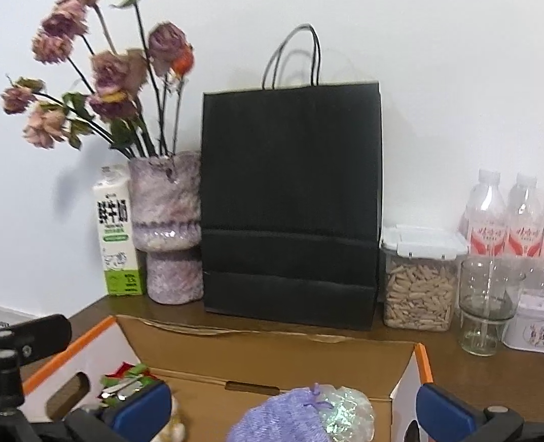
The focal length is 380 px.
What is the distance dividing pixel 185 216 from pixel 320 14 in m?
0.391

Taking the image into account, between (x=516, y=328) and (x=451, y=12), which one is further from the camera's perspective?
(x=451, y=12)

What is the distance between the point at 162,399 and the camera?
0.366ft

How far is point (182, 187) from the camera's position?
0.566 m

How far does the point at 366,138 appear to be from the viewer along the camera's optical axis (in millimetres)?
450

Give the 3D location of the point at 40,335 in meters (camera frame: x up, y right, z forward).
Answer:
(-0.048, -0.112, 0.150)

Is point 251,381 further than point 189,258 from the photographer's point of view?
No

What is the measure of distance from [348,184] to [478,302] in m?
0.230

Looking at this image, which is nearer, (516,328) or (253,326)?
(516,328)

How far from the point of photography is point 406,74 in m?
0.525

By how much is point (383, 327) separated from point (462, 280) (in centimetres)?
13.0

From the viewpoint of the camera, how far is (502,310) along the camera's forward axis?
1.358 ft

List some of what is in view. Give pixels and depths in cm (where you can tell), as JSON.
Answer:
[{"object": "shiny clear packet", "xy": [346, 416]}, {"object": "glass", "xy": [485, 309]}, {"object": "open cardboard box", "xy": [275, 335], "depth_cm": 35.0}, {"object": "black paper bag", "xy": [290, 203], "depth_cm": 50.7}, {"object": "purple mesh pouch", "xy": [285, 441]}, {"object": "plush", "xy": [166, 436]}]

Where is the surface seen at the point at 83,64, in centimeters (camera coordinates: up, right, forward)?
(36.5, -41.3, 71.2)

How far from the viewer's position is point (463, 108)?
1.658ft

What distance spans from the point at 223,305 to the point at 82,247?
45.0 centimetres

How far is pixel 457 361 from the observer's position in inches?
15.65

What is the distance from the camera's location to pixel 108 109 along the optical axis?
46.9cm
